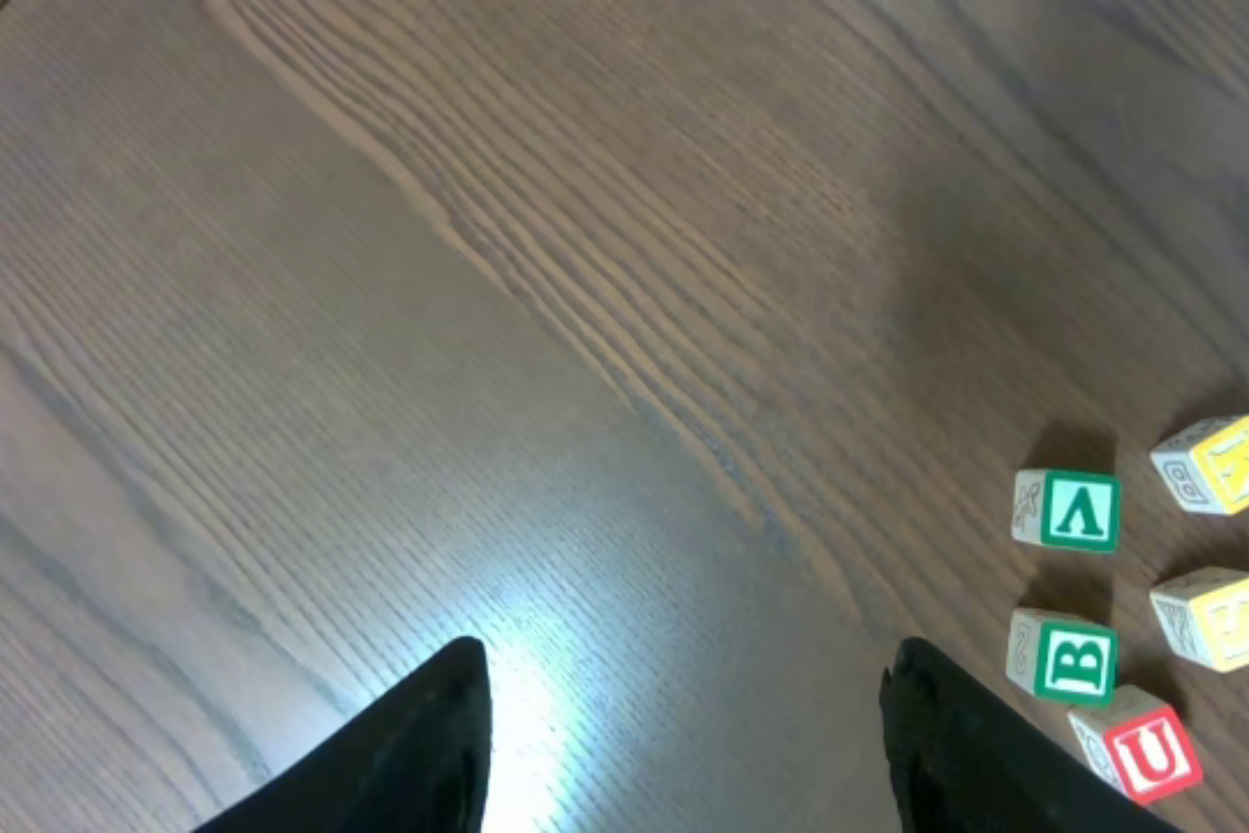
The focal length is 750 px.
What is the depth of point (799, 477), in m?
0.334
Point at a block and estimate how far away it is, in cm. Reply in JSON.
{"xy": [1222, 466], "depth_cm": 29.3}
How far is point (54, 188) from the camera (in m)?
0.369
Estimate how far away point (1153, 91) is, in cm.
33.7
